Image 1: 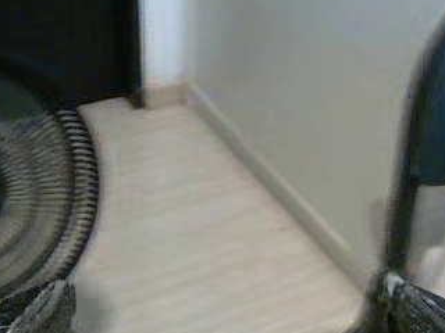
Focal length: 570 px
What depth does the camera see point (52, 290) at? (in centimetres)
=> 9.9 centimetres
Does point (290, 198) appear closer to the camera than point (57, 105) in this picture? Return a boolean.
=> False
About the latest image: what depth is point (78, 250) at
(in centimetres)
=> 67.3 centimetres
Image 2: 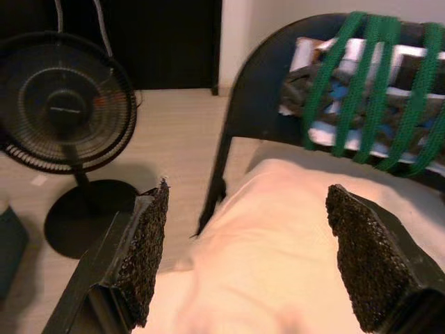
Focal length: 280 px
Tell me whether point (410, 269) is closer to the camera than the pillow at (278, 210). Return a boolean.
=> True
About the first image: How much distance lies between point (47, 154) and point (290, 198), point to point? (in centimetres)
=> 69.0 centimetres
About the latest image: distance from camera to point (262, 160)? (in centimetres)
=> 46.2 centimetres
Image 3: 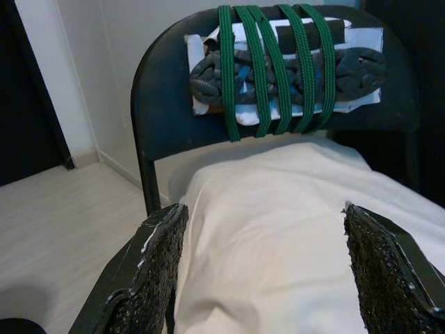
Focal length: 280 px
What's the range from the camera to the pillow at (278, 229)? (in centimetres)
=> 26.8 centimetres
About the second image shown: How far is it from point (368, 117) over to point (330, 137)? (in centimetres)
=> 5.0 centimetres
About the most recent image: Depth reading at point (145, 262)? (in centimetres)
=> 7.2 centimetres
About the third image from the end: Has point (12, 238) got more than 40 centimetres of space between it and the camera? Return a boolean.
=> True
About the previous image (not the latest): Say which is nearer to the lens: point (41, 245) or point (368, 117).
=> Point (368, 117)
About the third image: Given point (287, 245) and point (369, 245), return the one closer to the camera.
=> Point (369, 245)
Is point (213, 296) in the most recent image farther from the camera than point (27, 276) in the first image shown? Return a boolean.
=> False
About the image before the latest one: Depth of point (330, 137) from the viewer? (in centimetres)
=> 35.3 centimetres
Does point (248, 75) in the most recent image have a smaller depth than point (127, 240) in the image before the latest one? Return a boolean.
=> False
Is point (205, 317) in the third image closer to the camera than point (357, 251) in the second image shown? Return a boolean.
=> False
